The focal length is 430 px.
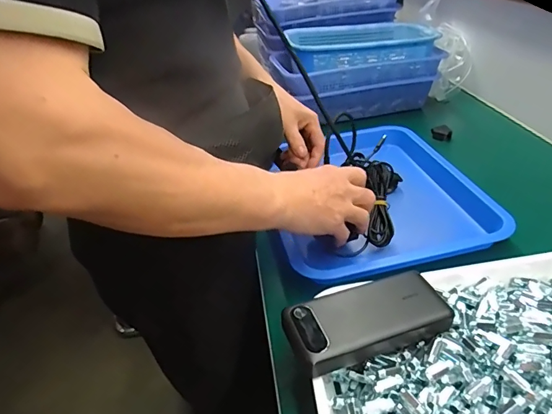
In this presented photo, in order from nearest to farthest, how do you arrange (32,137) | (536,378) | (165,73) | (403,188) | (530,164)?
1. (32,137)
2. (536,378)
3. (165,73)
4. (403,188)
5. (530,164)

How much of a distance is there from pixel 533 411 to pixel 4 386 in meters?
1.638

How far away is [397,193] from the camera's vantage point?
68.8 cm

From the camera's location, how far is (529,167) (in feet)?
2.797

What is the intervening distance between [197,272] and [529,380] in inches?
15.40

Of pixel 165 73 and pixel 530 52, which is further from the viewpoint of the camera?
pixel 530 52

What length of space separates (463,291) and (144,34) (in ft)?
1.365

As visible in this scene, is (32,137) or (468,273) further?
(468,273)

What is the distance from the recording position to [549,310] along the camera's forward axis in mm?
417

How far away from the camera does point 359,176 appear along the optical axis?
1.689ft

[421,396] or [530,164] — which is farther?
[530,164]

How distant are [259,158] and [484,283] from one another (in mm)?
304

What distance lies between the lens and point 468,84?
3.235 feet

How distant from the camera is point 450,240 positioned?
1.800 feet

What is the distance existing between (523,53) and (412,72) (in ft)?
0.764

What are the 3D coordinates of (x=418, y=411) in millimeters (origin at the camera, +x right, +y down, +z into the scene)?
(116, 167, 345)

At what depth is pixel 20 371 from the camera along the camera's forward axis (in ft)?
4.995

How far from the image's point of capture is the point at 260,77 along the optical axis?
63.4 centimetres

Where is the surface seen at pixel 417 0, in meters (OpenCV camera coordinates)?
(0.412, -0.600, 1.232)

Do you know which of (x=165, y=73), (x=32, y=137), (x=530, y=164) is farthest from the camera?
(x=530, y=164)

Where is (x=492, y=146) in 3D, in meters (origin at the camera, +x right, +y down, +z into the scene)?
(0.471, -0.131, 0.907)

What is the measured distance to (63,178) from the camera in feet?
0.942

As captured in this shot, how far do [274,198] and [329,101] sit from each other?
1.768 feet
